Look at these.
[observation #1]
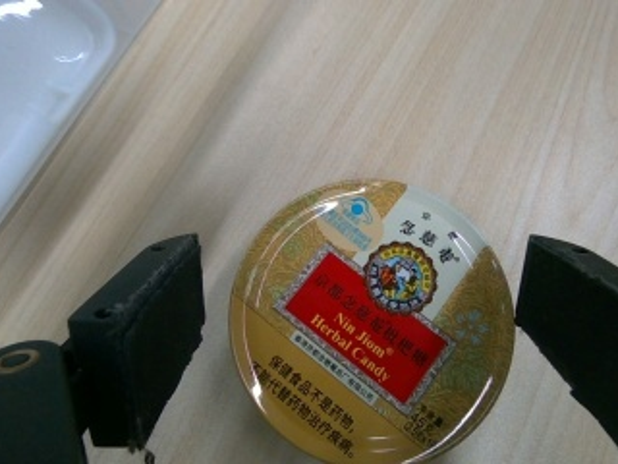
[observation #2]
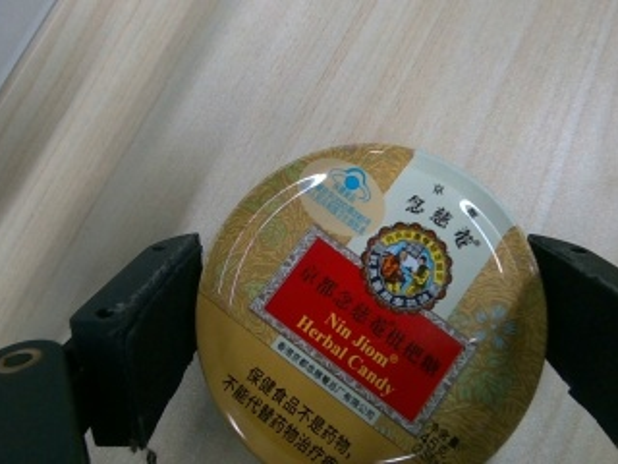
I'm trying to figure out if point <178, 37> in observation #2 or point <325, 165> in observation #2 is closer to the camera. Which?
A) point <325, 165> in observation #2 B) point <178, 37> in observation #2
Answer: A) point <325, 165> in observation #2
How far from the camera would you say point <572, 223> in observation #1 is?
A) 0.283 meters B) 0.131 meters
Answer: B) 0.131 meters
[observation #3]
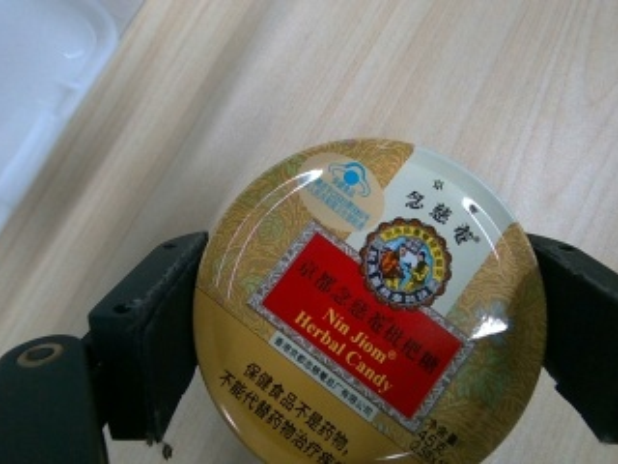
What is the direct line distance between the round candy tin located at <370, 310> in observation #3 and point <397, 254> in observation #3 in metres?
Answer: 0.012 meters
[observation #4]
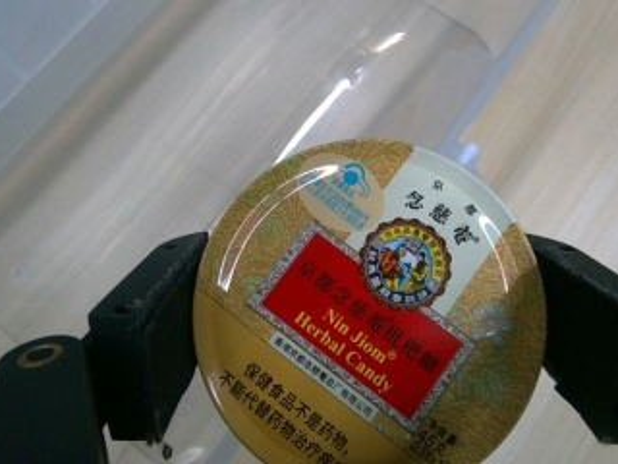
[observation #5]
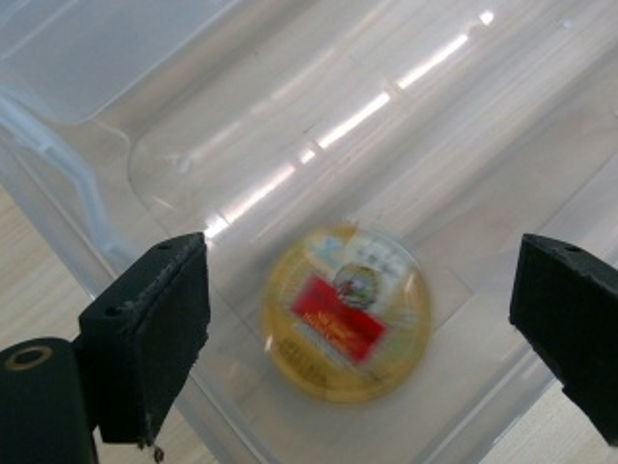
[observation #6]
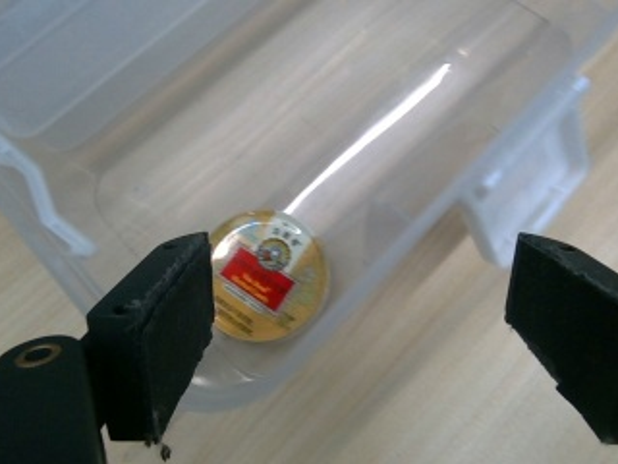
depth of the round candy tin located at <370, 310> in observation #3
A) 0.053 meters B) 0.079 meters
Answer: B) 0.079 meters
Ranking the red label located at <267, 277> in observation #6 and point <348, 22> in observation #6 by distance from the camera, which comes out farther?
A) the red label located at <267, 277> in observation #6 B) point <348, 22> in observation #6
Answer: B) point <348, 22> in observation #6
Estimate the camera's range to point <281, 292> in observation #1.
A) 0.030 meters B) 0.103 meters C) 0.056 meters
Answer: B) 0.103 meters
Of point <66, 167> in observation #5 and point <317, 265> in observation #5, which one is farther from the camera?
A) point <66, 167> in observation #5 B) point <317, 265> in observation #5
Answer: A) point <66, 167> in observation #5
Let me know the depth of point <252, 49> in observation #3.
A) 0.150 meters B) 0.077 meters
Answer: A) 0.150 meters
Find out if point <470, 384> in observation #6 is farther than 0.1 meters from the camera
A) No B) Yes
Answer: B) Yes
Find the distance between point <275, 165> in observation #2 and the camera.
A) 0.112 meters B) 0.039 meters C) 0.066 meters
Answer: A) 0.112 meters
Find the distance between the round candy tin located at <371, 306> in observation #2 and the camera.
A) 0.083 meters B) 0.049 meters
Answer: A) 0.083 meters
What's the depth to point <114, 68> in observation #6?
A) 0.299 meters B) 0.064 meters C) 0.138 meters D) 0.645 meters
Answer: A) 0.299 meters
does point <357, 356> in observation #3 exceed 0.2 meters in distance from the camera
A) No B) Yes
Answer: A) No
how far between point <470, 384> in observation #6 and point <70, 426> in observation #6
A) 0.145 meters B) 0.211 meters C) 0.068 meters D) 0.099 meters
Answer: B) 0.211 meters
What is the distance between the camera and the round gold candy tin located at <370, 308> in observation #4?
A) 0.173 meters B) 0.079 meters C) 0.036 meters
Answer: B) 0.079 meters
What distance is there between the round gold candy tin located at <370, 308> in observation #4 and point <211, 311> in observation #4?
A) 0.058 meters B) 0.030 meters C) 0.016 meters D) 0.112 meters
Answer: B) 0.030 meters
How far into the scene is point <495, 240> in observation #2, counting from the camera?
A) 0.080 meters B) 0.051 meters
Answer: A) 0.080 meters
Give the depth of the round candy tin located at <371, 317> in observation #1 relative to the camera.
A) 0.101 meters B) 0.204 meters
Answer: A) 0.101 meters
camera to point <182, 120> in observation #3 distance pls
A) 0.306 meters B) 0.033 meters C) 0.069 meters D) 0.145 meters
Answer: D) 0.145 meters
